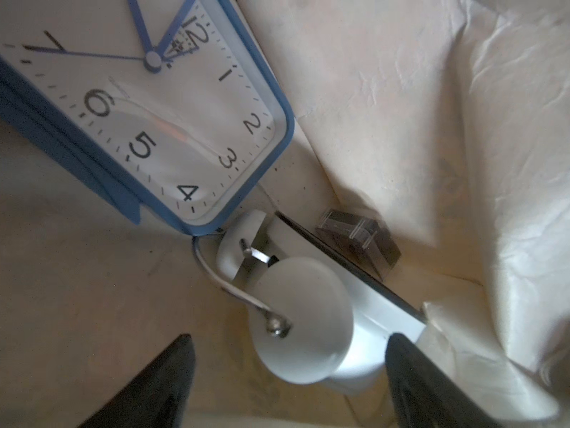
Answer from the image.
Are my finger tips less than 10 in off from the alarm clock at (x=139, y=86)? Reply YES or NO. YES.
